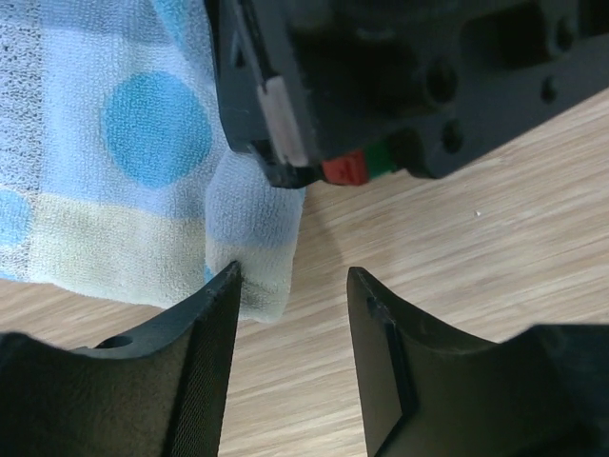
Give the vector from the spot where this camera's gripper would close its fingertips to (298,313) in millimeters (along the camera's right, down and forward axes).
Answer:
(0, 21, 26)

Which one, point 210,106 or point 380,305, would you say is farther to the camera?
point 210,106

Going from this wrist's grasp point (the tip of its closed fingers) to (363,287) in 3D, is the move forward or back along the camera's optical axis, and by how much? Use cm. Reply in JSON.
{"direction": "back", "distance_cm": 3.1}

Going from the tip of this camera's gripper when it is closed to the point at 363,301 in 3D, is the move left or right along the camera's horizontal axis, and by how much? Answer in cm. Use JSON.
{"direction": "right", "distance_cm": 2.1}

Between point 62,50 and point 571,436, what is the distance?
179 mm

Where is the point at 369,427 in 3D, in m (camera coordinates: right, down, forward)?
(0.019, 0.057, 0.108)

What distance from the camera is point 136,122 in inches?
5.71

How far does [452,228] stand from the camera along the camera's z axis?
15.9cm

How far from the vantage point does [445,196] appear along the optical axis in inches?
6.12

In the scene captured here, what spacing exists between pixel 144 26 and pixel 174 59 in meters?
0.01

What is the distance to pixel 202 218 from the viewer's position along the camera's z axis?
157mm

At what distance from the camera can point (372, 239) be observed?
0.534 feet

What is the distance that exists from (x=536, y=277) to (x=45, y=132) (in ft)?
0.70

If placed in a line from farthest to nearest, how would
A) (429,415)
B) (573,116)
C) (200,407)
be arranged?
1. (573,116)
2. (200,407)
3. (429,415)

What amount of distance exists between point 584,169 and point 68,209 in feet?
0.70

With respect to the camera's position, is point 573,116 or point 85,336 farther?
point 85,336

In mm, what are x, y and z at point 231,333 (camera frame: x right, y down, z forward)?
(-25, 35, 128)

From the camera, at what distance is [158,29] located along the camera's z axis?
137mm

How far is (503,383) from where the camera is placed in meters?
0.04

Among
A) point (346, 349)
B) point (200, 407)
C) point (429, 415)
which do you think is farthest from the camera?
point (346, 349)

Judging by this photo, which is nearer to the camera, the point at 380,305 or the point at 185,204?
the point at 380,305

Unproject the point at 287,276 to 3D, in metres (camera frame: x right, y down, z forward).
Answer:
(-0.007, 0.019, 0.158)

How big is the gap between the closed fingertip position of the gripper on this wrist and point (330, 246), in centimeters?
2.4

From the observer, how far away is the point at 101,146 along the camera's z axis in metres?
0.15

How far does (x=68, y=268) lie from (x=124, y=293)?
26 mm

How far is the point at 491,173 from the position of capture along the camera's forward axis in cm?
15.2
